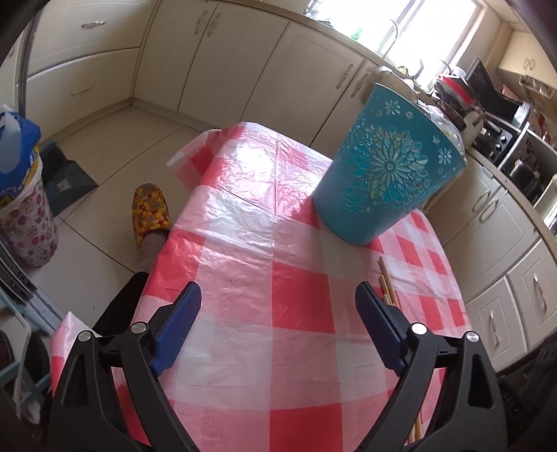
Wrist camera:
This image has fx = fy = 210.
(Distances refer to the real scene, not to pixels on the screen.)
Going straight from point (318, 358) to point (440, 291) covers 30 centimetres.
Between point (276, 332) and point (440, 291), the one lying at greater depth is point (440, 291).
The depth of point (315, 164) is 35 centimetres.
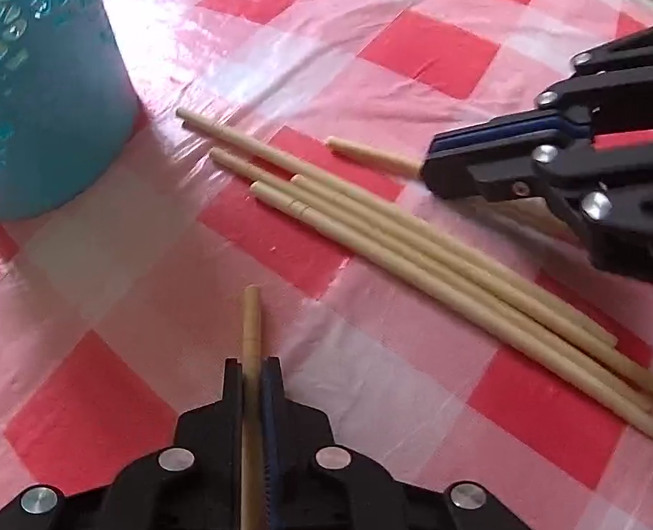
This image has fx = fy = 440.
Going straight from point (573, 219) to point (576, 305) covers 4 centimetres.
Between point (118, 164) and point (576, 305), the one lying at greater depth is point (118, 164).
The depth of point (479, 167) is 14 centimetres.
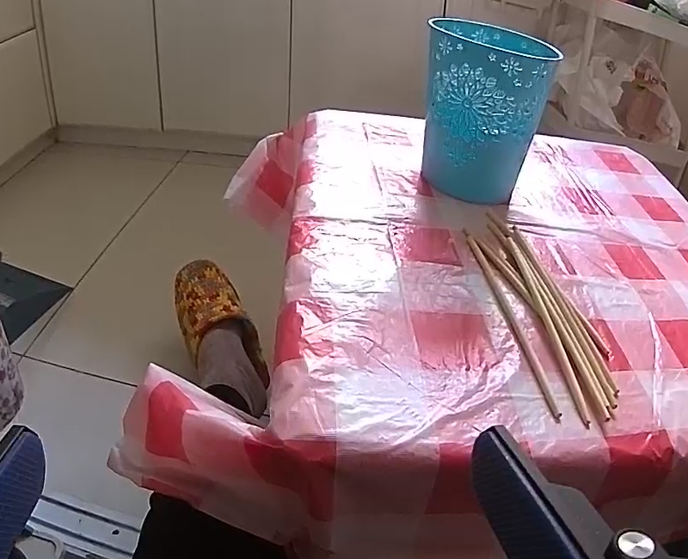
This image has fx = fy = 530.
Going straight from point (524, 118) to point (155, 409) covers 41 centimetres.
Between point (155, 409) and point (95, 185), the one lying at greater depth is point (95, 185).
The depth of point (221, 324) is 82 centimetres.
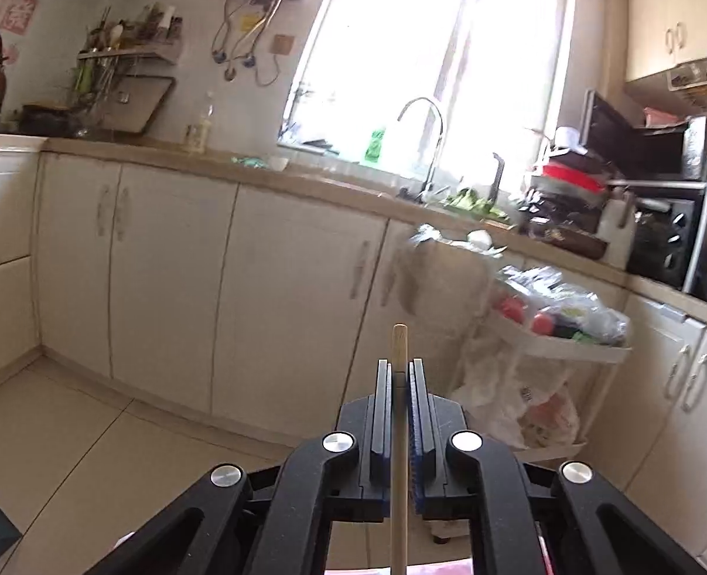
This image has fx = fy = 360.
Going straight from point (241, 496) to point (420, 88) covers 154 centimetres.
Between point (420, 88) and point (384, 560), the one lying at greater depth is point (420, 88).
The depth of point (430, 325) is 80 centimetres.
